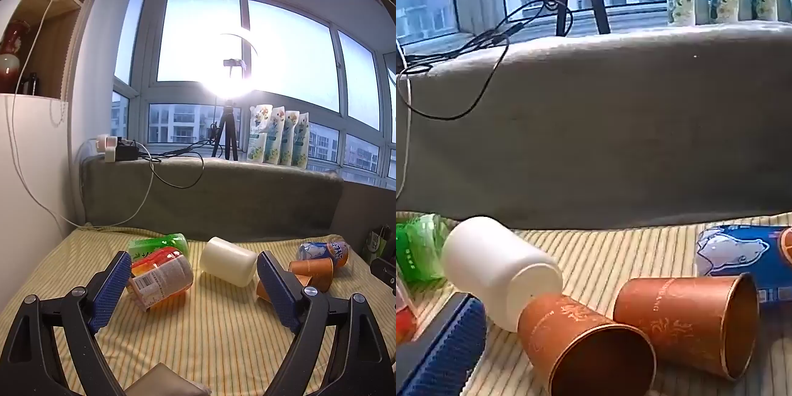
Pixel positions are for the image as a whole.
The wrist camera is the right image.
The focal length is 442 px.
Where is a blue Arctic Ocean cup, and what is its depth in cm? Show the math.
Pixel: (786, 262)
Endpoints: (779, 225), (781, 304)
Size in the image = √((781 - 779)² + (304 - 225)²) = 79 px
Actual size ≈ 5.8 cm
Distance from the camera = focal length × actual size / size in the image = 442 × 5.8 / 79 = 32.5 cm
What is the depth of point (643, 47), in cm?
46.1
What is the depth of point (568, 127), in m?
0.497
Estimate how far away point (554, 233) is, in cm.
47.9
